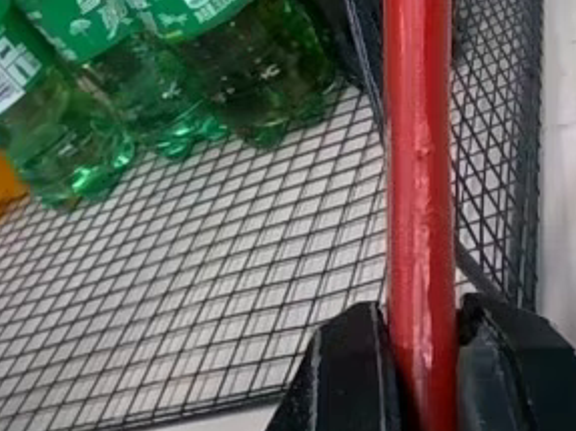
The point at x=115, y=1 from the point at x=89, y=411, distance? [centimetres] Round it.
18 centimetres.

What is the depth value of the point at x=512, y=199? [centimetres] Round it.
23 centimetres.

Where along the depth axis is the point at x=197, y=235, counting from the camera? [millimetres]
333 millimetres.

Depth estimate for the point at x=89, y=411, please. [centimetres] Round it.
27 centimetres.

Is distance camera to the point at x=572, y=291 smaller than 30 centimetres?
Yes.

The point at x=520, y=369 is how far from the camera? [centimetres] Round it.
7 centimetres.

